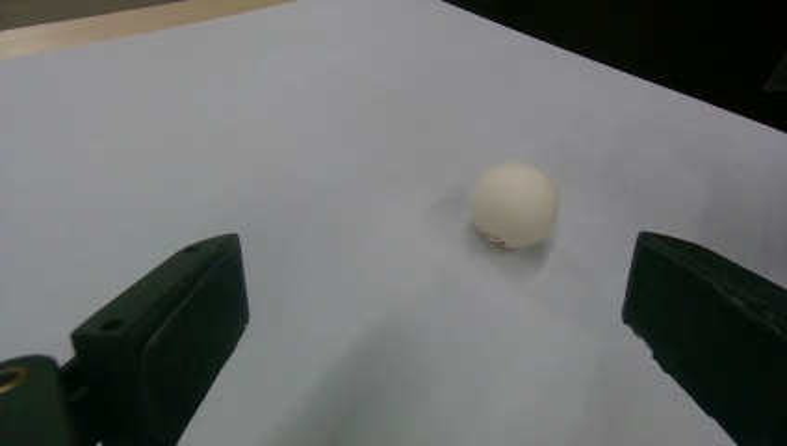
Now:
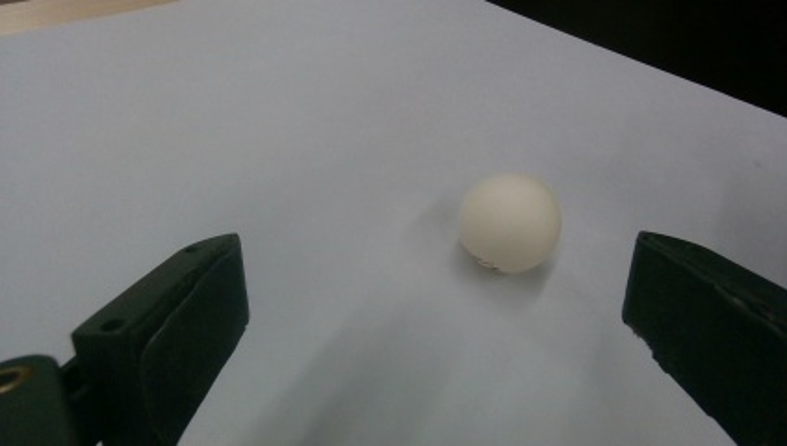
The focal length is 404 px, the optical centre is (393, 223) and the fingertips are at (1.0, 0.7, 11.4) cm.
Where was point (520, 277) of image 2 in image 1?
[525, 252]
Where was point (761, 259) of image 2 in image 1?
[740, 244]
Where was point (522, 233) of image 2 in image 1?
[526, 209]
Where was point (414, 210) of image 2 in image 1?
[429, 198]
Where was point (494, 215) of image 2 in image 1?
[502, 195]
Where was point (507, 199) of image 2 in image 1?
[513, 183]
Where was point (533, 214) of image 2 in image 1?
[536, 195]
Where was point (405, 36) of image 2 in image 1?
[415, 50]
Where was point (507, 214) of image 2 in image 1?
[513, 194]
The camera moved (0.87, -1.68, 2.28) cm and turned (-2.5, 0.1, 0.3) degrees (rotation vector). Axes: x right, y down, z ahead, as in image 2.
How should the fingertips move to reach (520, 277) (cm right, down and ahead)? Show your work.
Match in image 1: (525, 252)
Lens distortion: small
Without the rotation = (525, 252) rotated by (2.5, -0.1, -0.3) degrees = (524, 234)
Disparity in y = 234 - 277 = -43 px
Pixels from centre = 234 - 223 = 11 px
Depth = (focal length * move down - pixels from centre * move ahead) / disparity = (404 * (-1.68) - 11 * 2.28) / (-43) = (-678.72 - 25.08) / (-43) = -703.8 / (-43) = 16.4 cm
Right of the camera = (x - centre x) * depth / focal length = (520 - 393) * 16.4 / 404 = 5.2 cm
Down from the camera = (y - centre y) * depth / focal length = (277 - 223) * 16.4 / 404 = 2.2 cm
From the fingertips = (right, down, depth) - fingertips = (5.2, 2.2, 16.4) - (1.0, 0.7, 11.4) = (4.2, 1.5, 5.0) cm
Between the fingers? no
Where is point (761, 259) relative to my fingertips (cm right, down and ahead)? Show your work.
Match in image 1: (740, 244)
Lens distortion: small
Without the rotation = (740, 244) rotated by (2.5, -0.1, -0.3) degrees = (738, 225)
Disparity in y = 225 - 259 = -34 px
Pixels from centre = 225 - 223 = 2 px
Depth = (focal length * move down - pixels from centre * move ahead) / disparity = (404 * (-1.68) - 2 * 2.28) / (-34) = (-678.72 - 4.56) / (-34) = -683.28 / (-34) = 20.1 cm
Right of the camera ~ 18.5 cm
Down from the camera ~ 1.8 cm
From the fingertips = (right, down, depth) - fingertips = (18.5, 1.8, 20.1) - (1.0, 0.7, 11.4) = (17.5, 1.1, 8.7) cm
Between the fingers? no
